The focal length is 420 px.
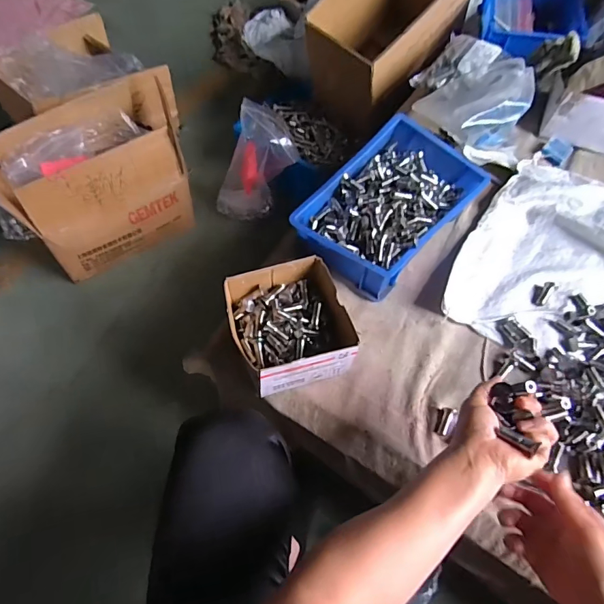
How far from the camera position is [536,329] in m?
0.622

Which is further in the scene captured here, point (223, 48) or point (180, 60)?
point (180, 60)

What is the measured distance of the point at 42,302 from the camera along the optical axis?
1.013 metres

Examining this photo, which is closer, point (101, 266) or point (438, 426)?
point (438, 426)

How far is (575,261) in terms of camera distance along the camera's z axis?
0.693m

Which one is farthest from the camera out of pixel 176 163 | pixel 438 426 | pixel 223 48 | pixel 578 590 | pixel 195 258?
pixel 223 48

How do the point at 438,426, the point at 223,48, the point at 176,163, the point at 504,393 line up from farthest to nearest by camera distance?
the point at 223,48 > the point at 176,163 > the point at 438,426 > the point at 504,393

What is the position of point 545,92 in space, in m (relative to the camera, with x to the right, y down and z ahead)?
(0.450, -0.381, 0.892)

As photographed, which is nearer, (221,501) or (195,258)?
(221,501)

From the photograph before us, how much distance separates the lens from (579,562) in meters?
0.344

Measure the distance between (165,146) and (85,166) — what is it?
177mm

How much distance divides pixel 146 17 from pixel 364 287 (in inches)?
70.06

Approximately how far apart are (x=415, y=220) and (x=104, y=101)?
0.832 metres

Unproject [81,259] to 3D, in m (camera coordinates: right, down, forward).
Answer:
(-0.525, -0.095, 0.965)

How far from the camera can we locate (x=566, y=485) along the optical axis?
37.6 centimetres

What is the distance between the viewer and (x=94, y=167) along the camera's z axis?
2.847 feet

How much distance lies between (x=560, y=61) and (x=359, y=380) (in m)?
0.687

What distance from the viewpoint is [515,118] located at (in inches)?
30.89

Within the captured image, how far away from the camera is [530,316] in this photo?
2.089 ft

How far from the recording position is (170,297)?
107.1 cm

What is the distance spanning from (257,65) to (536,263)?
1.187 m

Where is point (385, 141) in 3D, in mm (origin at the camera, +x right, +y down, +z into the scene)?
(122, -237, 694)

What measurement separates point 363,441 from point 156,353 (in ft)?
2.167
